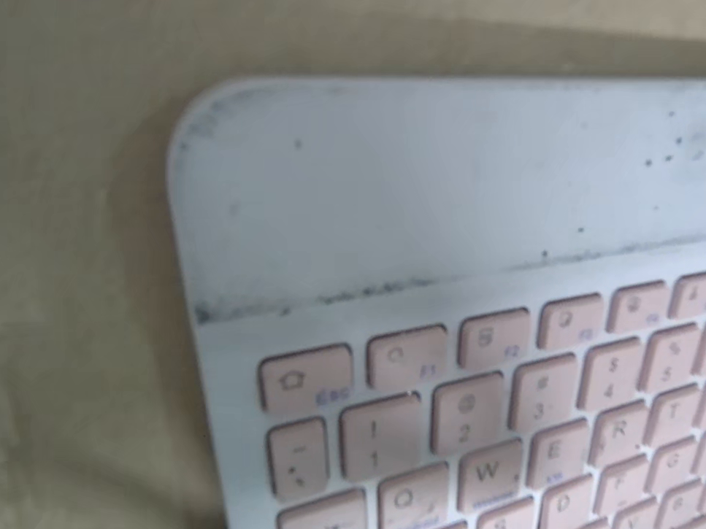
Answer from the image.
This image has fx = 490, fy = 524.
How far is it from the point at 625,515 over to the point at 615,263?
A: 0.105 m
B: 0.049 m
C: 0.072 m
=> C
Estimate the true distance between the point at 164,329 and the point at 532,330.
A: 0.029 m
B: 0.062 m
=> B
Camera-to-point at 296,379 range?
A: 0.080 m
B: 0.171 m
=> A
closest to cam between the point at 625,515 and the point at 444,279?
A: the point at 625,515
B: the point at 444,279
=> B
Roughly how far is the point at 296,379 from the point at 444,279 in the actual scene?
A: 0.285 m
B: 0.061 m
C: 0.132 m
D: 0.028 m
=> D
How much distance separates the camera from the point at 164,329?
A: 0.169 m
B: 0.080 m
C: 0.245 m
D: 0.116 m
=> B
hey which is further back, the point at 363,25 or the point at 532,330
A: the point at 532,330
B: the point at 363,25
=> A
Let me know the depth of the point at 615,263.
A: 0.047 m
B: 0.086 m
=> B
